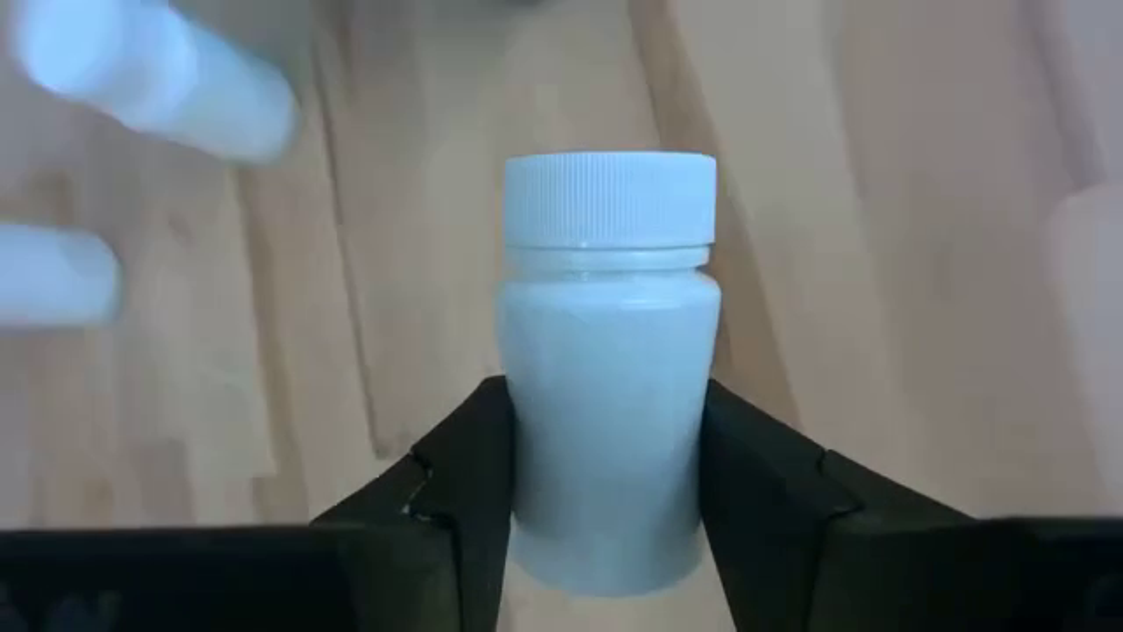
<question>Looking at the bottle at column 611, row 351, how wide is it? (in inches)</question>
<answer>Looks like 1.3 inches.</answer>
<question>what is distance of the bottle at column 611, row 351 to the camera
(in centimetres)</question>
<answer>Estimated at 8.3 centimetres.</answer>
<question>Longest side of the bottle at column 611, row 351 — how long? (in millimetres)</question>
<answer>Approximately 69 millimetres.</answer>
